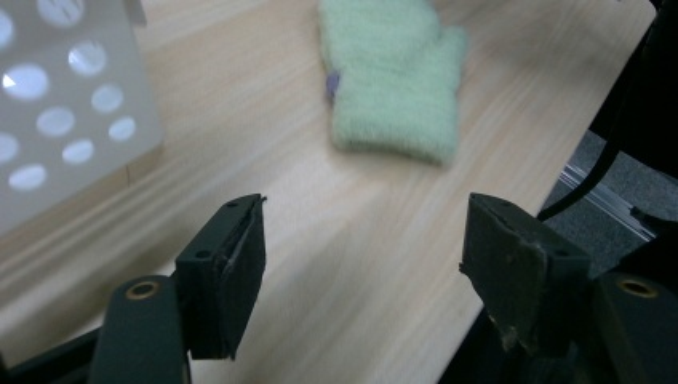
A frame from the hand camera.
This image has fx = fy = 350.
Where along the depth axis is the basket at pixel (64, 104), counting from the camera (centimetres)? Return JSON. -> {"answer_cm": 9.6}
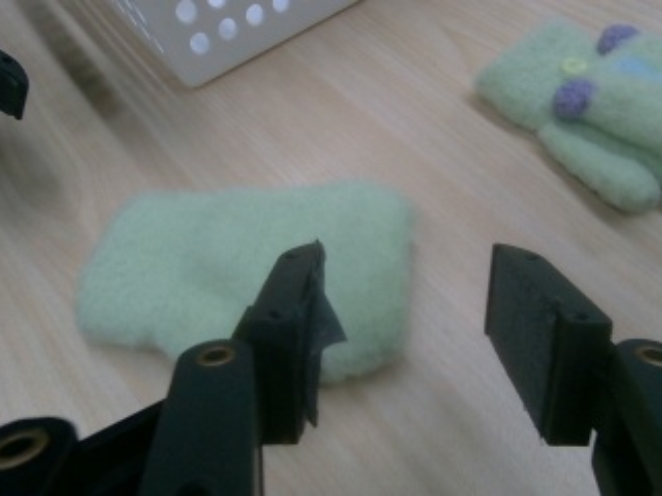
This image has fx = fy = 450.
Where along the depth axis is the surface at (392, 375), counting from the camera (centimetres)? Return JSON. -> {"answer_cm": 14.6}
